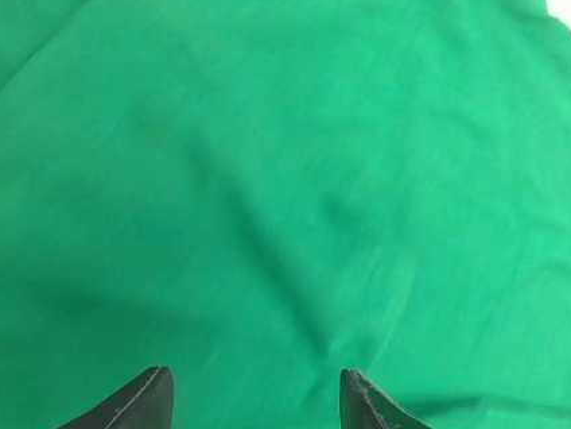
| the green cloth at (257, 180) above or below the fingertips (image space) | above |
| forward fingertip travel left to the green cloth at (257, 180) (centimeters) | 8.4 |
